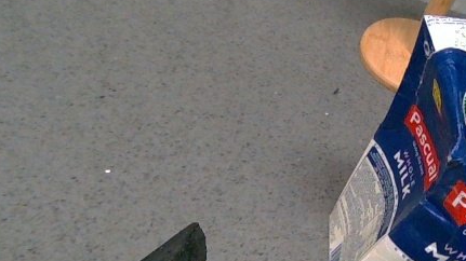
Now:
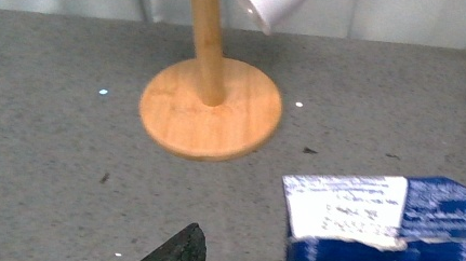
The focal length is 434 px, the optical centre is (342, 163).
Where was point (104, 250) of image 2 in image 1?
[339, 142]
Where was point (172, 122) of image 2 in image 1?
[387, 62]
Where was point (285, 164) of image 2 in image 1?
out of view
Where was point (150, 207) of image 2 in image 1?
[370, 120]
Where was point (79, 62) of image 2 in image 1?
[310, 1]
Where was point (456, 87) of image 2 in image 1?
out of view
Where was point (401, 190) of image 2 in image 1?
moved
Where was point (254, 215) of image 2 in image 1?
hidden
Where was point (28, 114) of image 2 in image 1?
[278, 32]
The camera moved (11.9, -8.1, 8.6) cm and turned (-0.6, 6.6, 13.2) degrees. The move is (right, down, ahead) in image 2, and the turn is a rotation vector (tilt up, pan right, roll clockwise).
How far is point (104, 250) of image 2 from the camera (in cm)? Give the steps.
In image 1: (339, 142)
Lens distortion: small
With the camera's turn undone = (339, 142) rotated by (0.6, -6.6, -13.2) degrees = (284, 144)
Shift in x = 284 − 104 = 180 px
Pixels from centre = 284 − 342 = -58 px
Depth = (focal length × move right − pixels from centre × move ahead) ÷ shift = (434 × 11.9 − (-58) × 8.6) ÷ 180 = (5164.6 − (-498.8)) ÷ 180 = 5663.4 ÷ 180 = 31.5 cm
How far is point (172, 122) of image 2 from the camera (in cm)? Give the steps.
In image 1: (387, 62)
Lens distortion: small
With the camera's turn undone = (387, 62) rotated by (0.6, -6.6, -13.2) degrees = (313, 56)
Shift in x = 313 − 172 = 141 px
Pixels from centre = 313 − 342 = -29 px
Depth = (focal length × move right − pixels from centre × move ahead) ÷ shift = (434 × 11.9 − (-29) × 8.6) ÷ 141 = (5164.6 − (-249.4)) ÷ 141 = 5414 ÷ 141 = 38.4 cm
